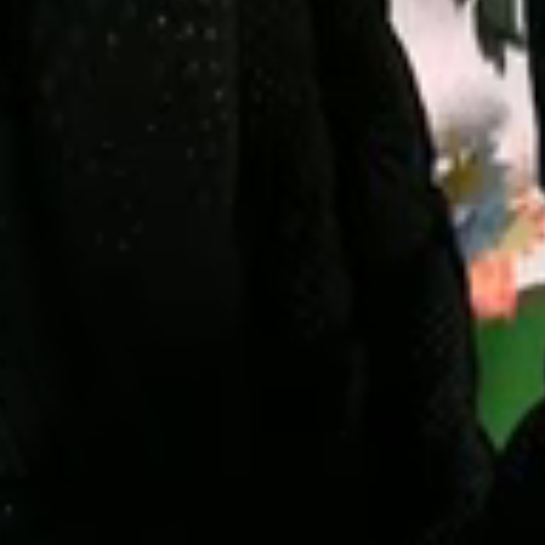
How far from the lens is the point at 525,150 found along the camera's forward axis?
0.261 meters

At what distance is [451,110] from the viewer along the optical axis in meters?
0.229

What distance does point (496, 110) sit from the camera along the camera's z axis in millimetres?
235

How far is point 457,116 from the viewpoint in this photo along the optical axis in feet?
0.759

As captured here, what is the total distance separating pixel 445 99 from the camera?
0.223 meters
